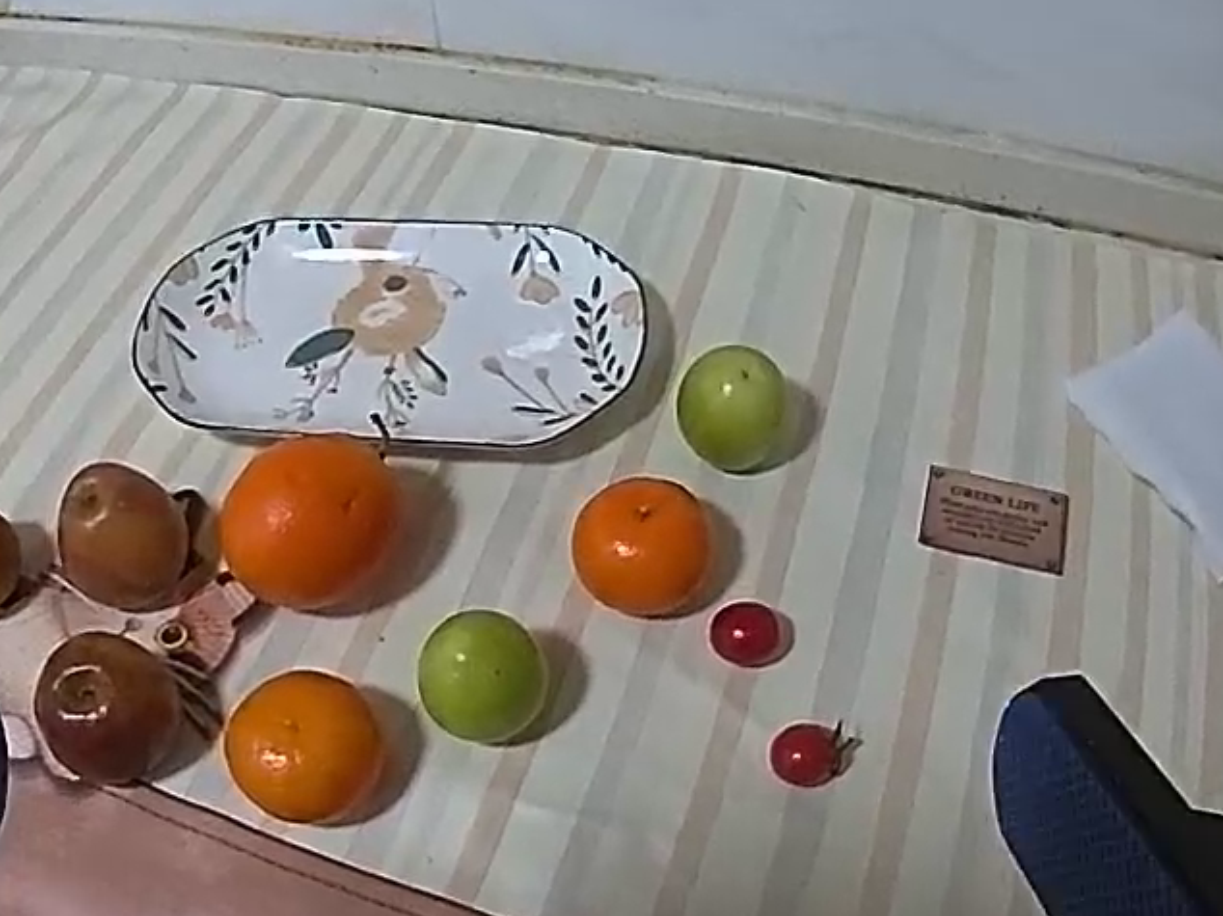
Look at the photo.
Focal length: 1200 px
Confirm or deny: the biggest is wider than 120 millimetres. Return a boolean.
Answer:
false
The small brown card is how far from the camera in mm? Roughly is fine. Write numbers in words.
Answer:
five hundred forty-five millimetres
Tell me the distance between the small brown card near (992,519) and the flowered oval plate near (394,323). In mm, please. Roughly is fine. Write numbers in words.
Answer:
three hundred thirty-four millimetres
